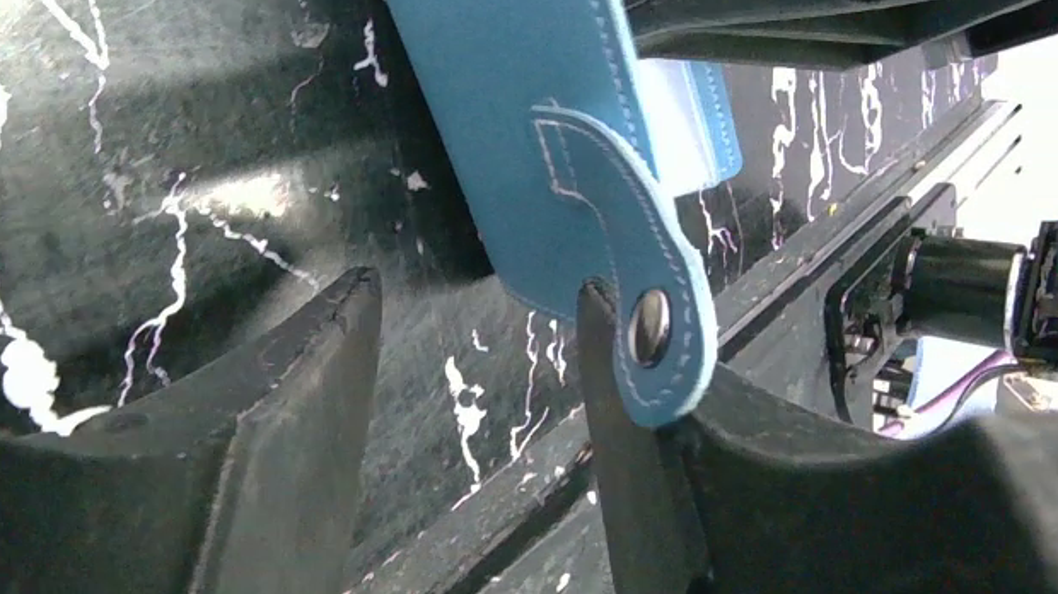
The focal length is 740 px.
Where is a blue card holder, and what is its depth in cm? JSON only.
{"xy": [587, 133], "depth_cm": 14.4}
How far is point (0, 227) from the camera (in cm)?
13.3
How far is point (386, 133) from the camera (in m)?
0.19
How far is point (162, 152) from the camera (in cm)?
15.2
